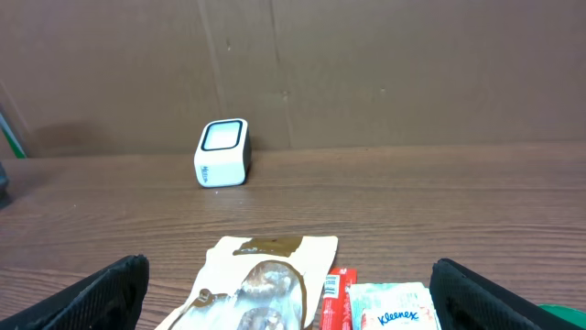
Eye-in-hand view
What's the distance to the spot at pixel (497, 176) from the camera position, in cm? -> It's 46 centimetres away.
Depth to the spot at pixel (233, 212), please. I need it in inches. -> That's 18 inches.
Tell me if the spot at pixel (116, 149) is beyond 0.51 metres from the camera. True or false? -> True
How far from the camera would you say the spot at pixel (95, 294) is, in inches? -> 3 inches from the camera.
